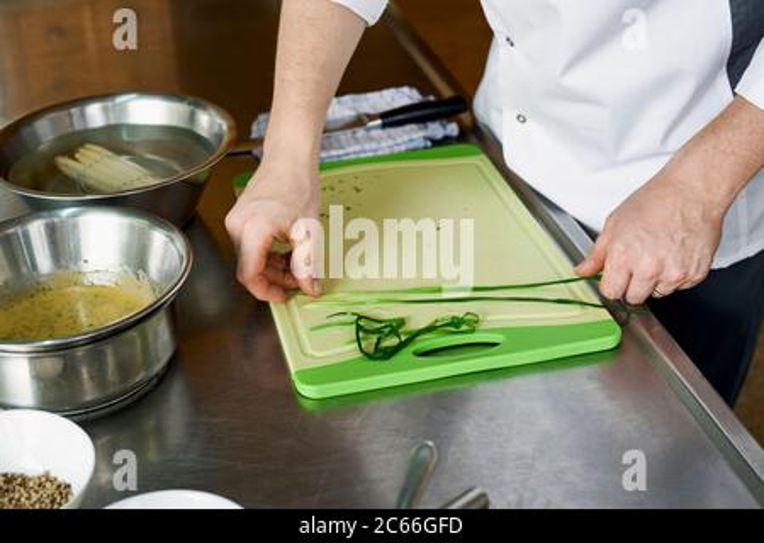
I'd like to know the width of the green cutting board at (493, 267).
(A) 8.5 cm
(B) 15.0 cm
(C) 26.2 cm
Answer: (C) 26.2 cm
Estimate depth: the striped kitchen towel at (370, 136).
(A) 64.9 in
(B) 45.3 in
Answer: (A) 64.9 in
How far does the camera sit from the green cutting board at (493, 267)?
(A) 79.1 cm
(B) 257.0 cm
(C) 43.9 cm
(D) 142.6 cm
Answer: (D) 142.6 cm
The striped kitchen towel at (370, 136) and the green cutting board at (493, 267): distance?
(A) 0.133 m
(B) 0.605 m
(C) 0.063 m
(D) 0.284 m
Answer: (D) 0.284 m
